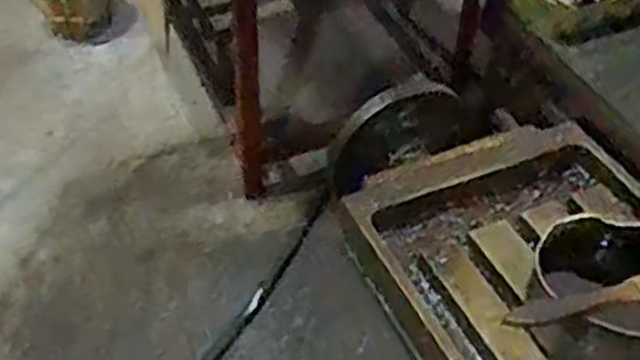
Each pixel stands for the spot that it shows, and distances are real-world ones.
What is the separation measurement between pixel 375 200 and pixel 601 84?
43.85 inches

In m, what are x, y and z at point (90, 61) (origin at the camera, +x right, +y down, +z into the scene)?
(-0.605, -0.312, 2.070)

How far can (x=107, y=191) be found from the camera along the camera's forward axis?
180.7 cm

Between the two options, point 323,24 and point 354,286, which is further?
point 323,24

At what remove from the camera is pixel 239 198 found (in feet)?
6.001

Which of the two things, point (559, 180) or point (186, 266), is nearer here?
point (559, 180)

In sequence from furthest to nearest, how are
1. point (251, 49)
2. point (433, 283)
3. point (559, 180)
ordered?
point (251, 49), point (559, 180), point (433, 283)

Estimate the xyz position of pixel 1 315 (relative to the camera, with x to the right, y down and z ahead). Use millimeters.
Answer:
(-671, 286, 1656)

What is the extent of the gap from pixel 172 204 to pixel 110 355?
0.360 metres

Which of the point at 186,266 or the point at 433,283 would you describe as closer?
the point at 433,283

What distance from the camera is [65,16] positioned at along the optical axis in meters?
2.206

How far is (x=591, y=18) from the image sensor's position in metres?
1.597

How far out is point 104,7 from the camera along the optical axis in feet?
7.301

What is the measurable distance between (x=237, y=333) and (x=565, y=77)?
2.823 ft

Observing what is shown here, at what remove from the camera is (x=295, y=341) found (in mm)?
1635

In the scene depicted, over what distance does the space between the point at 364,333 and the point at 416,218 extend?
1.020 metres

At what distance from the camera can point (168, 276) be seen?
68.00 inches

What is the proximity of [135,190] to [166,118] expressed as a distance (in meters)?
0.251

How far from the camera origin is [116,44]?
2.182 meters

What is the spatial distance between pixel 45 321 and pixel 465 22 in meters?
1.171

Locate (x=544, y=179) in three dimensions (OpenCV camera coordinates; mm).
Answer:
(198, -1, 706)

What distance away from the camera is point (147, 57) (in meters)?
2.074

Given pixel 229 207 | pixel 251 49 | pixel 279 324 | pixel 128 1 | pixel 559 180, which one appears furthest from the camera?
pixel 128 1
